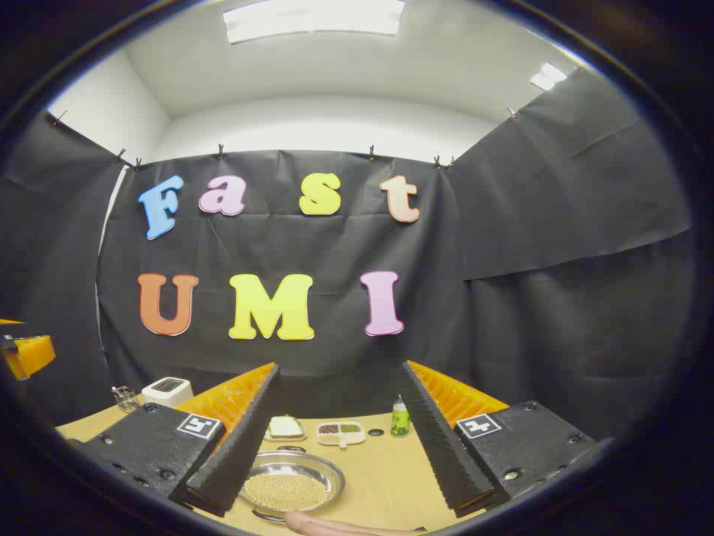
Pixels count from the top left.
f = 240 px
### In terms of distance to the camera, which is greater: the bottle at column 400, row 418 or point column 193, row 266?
Point column 193, row 266.

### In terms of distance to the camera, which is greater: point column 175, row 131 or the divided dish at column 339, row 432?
Point column 175, row 131.

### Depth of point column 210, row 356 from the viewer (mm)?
817 millimeters.

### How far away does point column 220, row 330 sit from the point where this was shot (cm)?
86.5 centimeters.

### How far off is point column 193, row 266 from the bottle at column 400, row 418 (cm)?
104.9 centimeters.

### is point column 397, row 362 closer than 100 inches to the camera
Yes.

